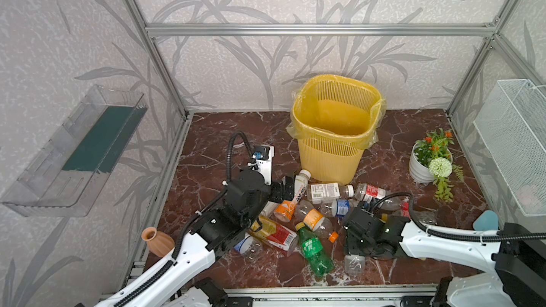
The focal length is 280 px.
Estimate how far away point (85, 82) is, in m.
0.731
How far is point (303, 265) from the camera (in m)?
0.832
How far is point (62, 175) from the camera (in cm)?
64.9
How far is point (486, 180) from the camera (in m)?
1.052
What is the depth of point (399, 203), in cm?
93.5
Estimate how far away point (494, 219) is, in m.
0.905
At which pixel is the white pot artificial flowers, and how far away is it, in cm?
(431, 157), 90.5 cm
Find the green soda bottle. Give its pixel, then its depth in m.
(320, 262), 0.835 m
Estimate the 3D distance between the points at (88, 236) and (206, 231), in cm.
44.5
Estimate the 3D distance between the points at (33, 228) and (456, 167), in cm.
111.3
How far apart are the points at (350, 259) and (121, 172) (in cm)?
74.3
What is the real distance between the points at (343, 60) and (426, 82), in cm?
37.0
